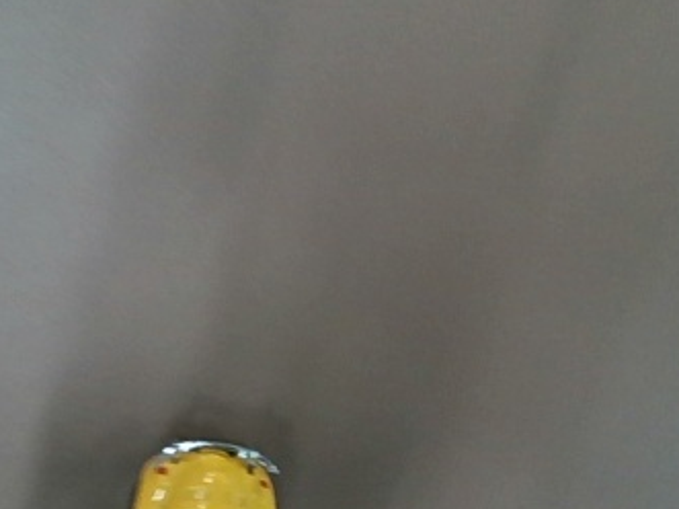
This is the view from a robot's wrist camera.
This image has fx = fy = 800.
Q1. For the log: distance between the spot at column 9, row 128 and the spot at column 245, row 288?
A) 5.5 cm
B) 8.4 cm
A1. B) 8.4 cm

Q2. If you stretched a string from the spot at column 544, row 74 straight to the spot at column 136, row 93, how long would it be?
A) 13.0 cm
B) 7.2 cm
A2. A) 13.0 cm

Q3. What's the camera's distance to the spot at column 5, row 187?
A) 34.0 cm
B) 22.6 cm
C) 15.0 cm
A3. B) 22.6 cm

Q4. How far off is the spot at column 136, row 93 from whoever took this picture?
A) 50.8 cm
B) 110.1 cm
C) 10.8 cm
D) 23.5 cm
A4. D) 23.5 cm

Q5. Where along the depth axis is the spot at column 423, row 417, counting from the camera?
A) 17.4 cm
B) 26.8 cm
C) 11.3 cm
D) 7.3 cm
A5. B) 26.8 cm

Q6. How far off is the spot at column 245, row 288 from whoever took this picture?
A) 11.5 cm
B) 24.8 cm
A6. B) 24.8 cm

